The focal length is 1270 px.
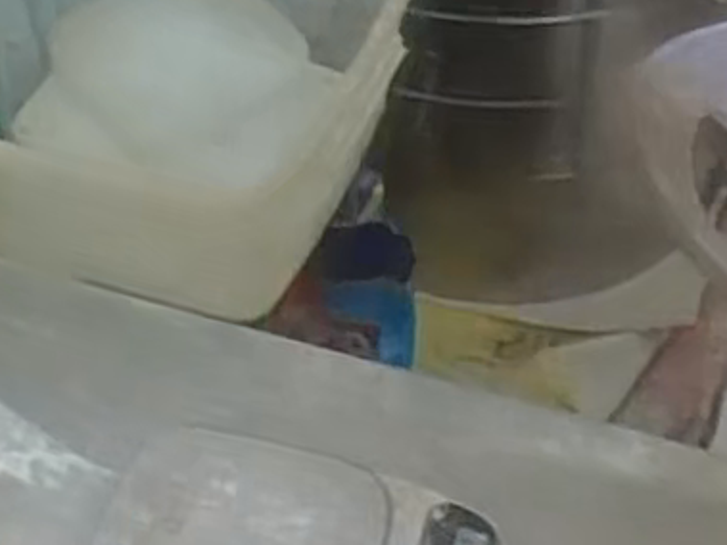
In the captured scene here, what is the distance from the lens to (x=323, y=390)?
681mm

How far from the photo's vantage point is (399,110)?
109.2cm

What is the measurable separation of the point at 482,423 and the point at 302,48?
0.293 meters

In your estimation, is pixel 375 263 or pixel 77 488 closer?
pixel 77 488

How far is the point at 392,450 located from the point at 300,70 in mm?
289

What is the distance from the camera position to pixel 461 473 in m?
0.640

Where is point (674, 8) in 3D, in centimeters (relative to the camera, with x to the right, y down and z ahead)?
(24.6, -20.9, 100.0)

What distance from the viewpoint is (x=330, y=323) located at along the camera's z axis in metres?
1.028

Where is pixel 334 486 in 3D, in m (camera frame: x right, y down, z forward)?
(-0.014, 0.102, 0.618)

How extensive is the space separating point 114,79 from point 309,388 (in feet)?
0.755

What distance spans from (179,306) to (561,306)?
0.622 metres

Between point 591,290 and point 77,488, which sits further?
point 591,290

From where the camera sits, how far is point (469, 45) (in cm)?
103.4

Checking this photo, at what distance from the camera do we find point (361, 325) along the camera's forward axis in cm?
102.8

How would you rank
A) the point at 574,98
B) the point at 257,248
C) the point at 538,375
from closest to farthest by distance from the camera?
the point at 257,248, the point at 574,98, the point at 538,375

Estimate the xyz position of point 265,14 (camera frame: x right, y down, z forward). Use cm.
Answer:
(-6.5, -17.2, 83.7)

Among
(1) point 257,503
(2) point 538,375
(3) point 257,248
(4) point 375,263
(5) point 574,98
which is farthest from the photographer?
(2) point 538,375

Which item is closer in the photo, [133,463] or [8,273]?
[133,463]

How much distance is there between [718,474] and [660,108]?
268 millimetres

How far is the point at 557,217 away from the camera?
1.202m

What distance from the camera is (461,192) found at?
1.177 meters

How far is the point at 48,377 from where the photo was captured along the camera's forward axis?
2.277 feet

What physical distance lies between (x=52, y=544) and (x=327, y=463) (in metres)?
0.141
